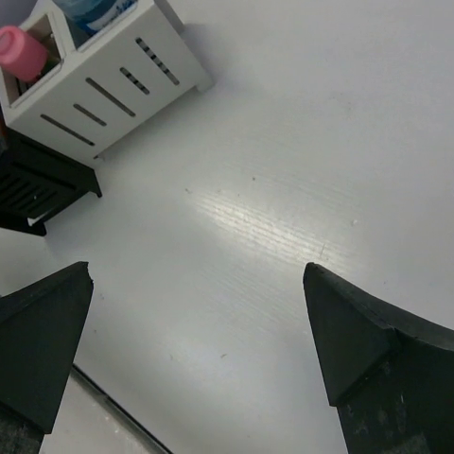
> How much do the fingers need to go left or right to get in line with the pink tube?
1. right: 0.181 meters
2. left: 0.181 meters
2. left: 0.181 meters
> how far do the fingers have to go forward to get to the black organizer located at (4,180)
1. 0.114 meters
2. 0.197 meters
2. 0.197 meters
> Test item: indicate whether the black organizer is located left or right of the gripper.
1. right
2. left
2. left
